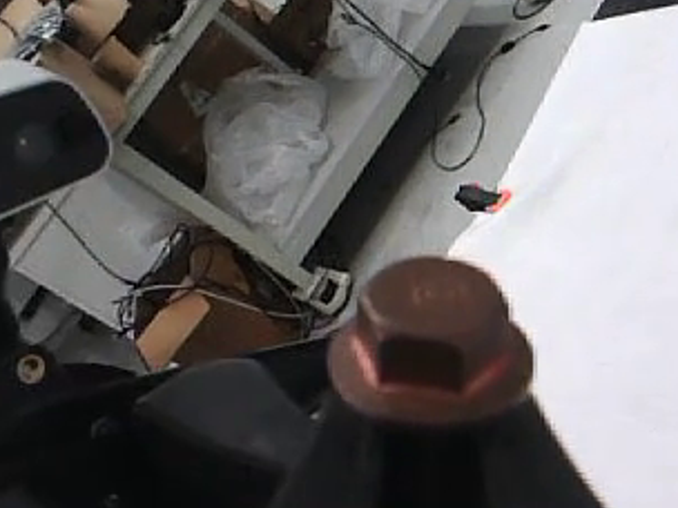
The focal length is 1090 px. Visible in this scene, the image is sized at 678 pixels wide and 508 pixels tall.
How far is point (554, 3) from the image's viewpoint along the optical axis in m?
2.388

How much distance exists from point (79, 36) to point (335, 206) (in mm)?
661

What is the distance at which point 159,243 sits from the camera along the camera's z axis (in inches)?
102.94

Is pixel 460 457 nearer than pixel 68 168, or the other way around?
pixel 460 457

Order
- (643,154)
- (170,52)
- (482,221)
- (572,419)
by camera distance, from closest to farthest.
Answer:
(572,419) < (643,154) < (482,221) < (170,52)

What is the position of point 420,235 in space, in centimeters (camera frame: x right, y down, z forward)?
(17.0, -3.9, 228.1)

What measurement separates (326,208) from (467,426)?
7.694ft

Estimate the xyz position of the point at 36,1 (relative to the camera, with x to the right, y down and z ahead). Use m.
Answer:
(-0.634, -0.535, 2.336)

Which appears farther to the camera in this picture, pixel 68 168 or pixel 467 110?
pixel 467 110

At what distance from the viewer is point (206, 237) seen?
2.488m

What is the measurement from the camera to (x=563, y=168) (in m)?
0.746

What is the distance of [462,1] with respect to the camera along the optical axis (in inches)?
97.92

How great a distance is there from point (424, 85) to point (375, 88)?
225 mm

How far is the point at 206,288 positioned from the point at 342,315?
30.7 centimetres

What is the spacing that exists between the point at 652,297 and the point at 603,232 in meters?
0.076

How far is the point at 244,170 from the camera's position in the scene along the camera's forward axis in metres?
2.473

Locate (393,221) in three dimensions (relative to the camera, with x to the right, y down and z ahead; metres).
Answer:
(0.121, -0.071, 2.416)

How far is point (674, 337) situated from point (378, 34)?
2048mm

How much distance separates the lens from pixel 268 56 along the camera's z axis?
8.630 ft

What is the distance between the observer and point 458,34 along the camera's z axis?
8.859 ft

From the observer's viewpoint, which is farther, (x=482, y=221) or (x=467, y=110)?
(x=467, y=110)

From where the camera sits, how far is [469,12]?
2.707m

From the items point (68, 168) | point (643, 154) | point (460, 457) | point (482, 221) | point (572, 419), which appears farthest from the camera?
point (482, 221)
